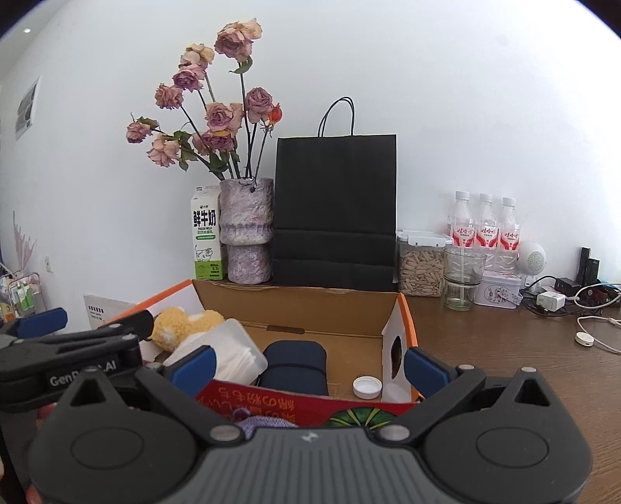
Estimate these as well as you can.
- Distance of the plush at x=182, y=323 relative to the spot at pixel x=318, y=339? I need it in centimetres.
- 19.0 centimetres
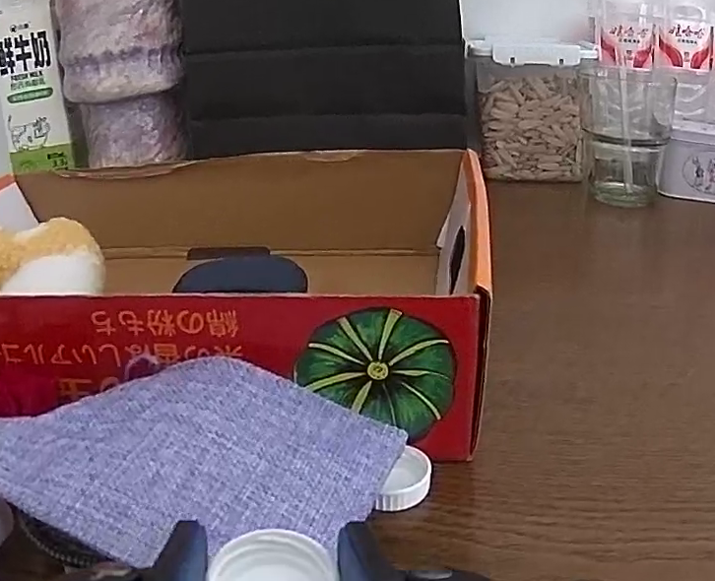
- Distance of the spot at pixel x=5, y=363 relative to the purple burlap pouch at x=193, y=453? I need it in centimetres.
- 12.5 centimetres
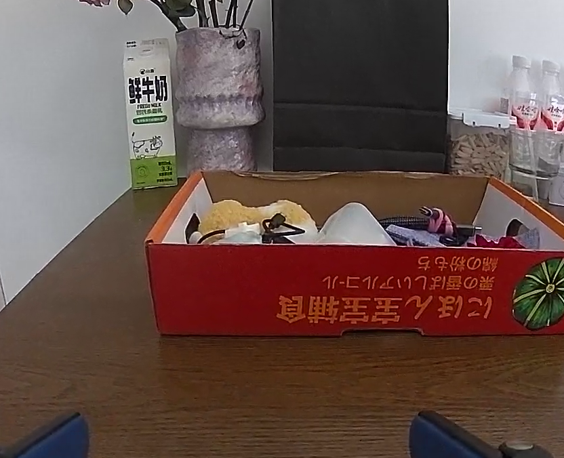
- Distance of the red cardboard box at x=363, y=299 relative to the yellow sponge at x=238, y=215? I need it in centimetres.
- 14.8 centimetres
